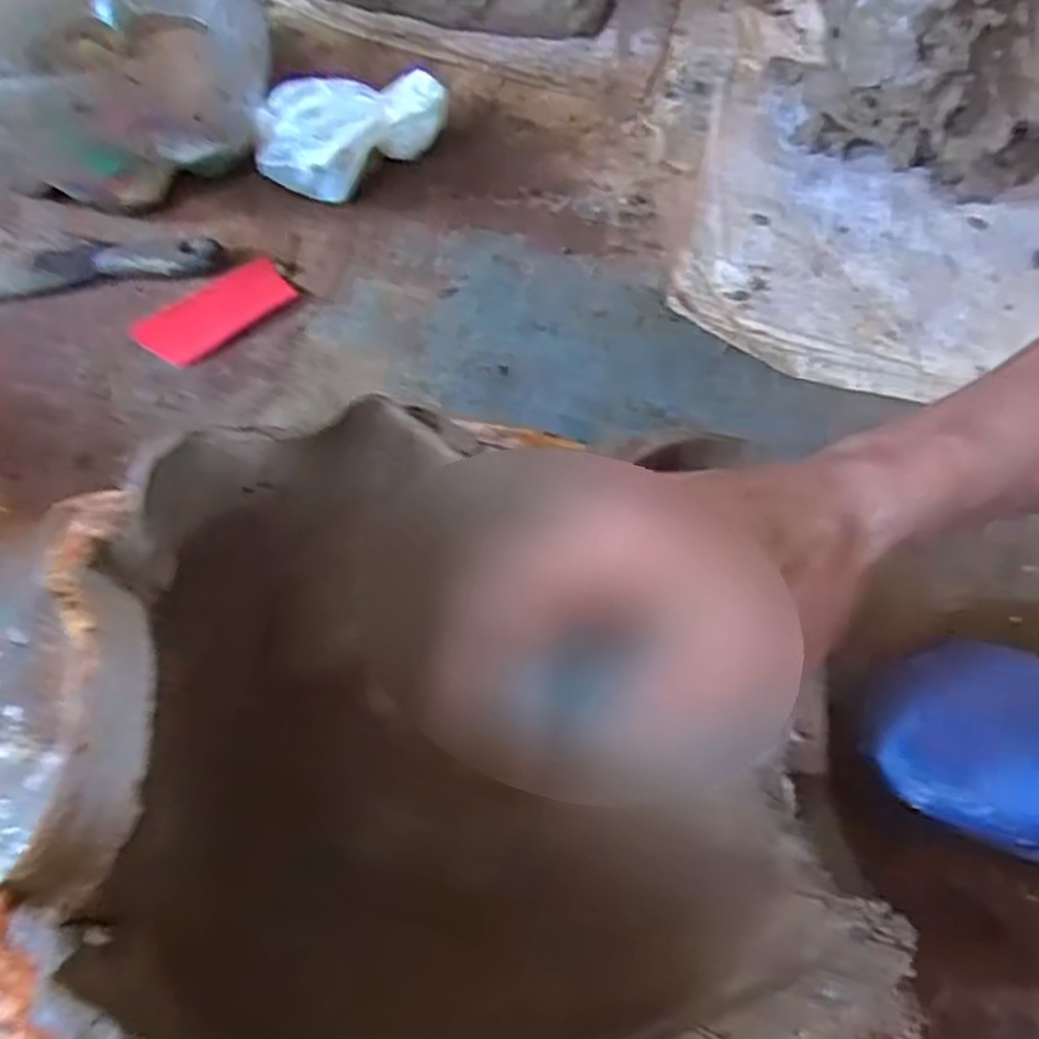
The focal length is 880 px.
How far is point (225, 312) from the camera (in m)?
0.62
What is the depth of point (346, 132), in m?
0.64
